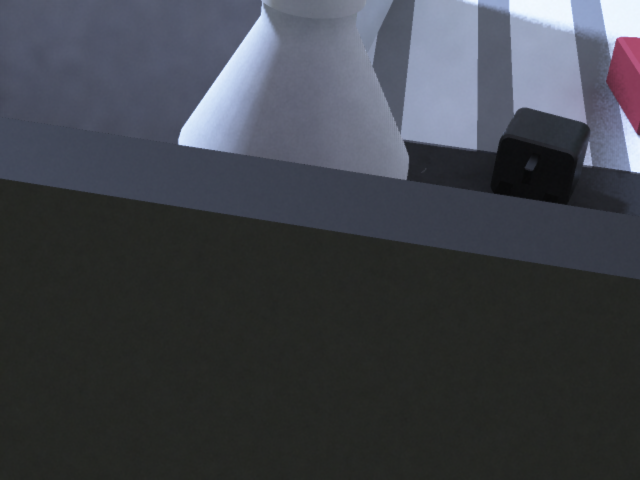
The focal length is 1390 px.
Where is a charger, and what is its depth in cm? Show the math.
Location: (540, 157)
Endpoints: (498, 147), (581, 167)
Size in the image = √((581 - 498)² + (167 - 147)²) = 85 px
True size ≈ 4.0 cm
Distance = focal length × true size / size in the image = 1390 × 4.0 / 85 = 65.4 cm
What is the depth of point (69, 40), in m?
0.643
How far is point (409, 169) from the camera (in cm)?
67.8
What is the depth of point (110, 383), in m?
0.250
